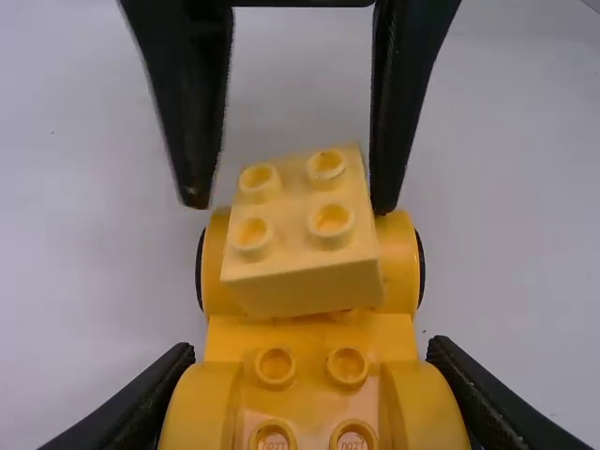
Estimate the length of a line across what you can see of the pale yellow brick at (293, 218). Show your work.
Real size ≈ 3.9 cm
Edge pixels: (285, 157), (306, 314)
Size in pixels = √((306 − 285)² + (314 − 157)²) = 158 px
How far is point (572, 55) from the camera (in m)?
0.239
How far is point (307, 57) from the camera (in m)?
0.227
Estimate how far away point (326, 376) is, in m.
0.084
